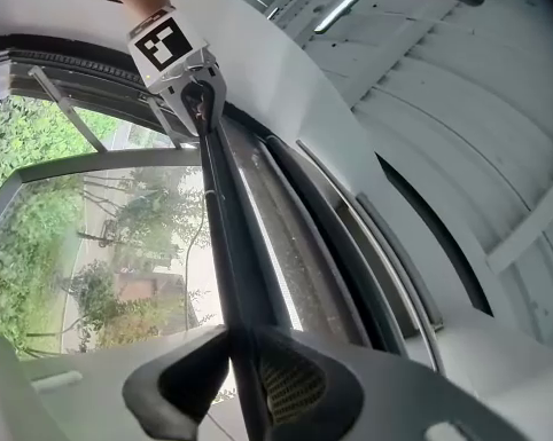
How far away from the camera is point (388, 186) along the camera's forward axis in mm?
878

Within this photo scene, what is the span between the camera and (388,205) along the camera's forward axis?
848 millimetres

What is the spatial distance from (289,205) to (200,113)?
0.758 ft

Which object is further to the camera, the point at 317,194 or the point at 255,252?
the point at 317,194

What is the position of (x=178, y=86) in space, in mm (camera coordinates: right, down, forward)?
(-132, -203, 199)

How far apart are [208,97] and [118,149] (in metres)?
0.331

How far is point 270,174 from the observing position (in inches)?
16.11

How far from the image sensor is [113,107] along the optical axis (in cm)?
27.7

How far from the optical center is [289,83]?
16.88 inches

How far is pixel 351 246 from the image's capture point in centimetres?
28.6

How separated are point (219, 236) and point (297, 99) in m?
0.519

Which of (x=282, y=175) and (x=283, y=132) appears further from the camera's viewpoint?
(x=283, y=132)

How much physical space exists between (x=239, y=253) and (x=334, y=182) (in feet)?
1.306

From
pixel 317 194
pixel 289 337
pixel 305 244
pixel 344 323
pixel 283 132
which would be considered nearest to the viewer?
pixel 289 337

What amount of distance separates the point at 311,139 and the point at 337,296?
54.0cm

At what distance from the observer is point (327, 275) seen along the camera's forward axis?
9.28 inches

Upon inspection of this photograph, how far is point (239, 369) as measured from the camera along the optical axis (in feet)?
0.275

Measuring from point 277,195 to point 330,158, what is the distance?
0.445 meters

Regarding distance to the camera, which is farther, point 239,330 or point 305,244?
point 305,244

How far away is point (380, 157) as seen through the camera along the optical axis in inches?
42.13

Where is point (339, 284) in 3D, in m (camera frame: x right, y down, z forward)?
(0.088, 0.086, 0.227)

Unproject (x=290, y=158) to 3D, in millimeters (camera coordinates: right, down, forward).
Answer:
(39, -160, 448)

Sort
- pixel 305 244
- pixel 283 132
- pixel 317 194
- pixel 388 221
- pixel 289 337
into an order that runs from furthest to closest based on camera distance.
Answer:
pixel 388 221, pixel 283 132, pixel 317 194, pixel 305 244, pixel 289 337
